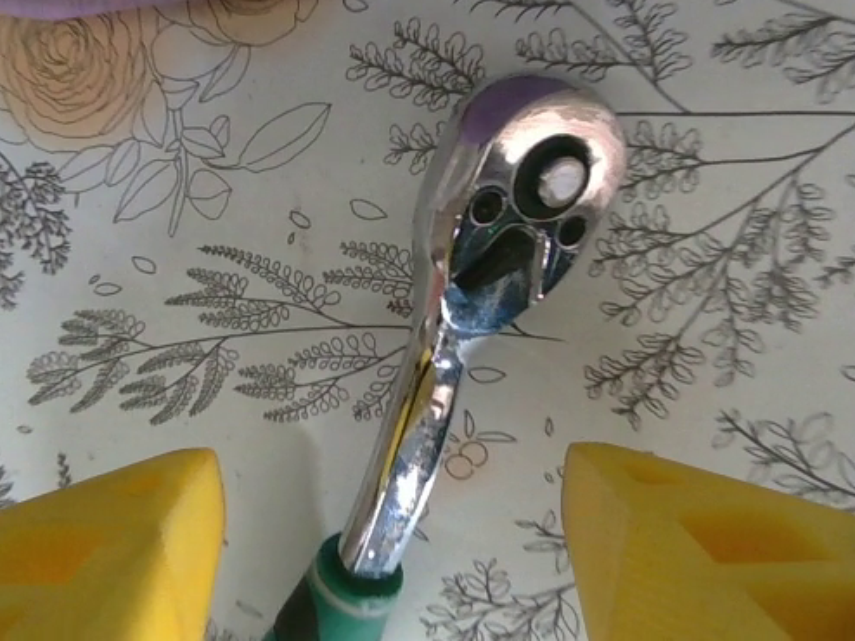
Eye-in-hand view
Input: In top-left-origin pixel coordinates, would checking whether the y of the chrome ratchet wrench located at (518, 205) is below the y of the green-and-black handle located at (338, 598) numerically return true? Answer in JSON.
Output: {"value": "yes"}
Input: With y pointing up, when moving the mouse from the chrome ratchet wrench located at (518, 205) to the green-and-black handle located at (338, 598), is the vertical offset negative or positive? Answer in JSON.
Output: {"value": "negative"}
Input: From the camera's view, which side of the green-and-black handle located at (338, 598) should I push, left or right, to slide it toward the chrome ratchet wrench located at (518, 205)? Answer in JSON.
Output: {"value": "left"}
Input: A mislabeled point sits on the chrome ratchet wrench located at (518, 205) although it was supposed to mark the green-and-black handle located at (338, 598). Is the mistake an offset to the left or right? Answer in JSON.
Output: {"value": "right"}
